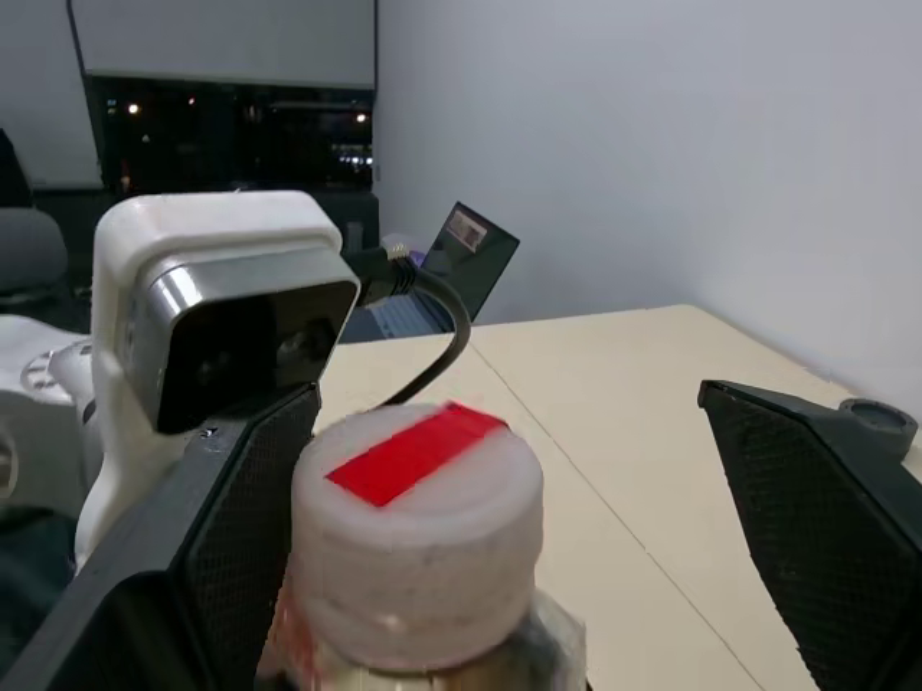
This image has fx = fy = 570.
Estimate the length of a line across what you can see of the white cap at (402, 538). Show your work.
Actual size ≈ 3.6 cm
Edge pixels: (293, 538), (540, 538)
Size in pixels = 540 - 293 = 247 px
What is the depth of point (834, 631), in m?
0.067
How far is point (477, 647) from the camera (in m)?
0.080
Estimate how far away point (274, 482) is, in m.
0.078
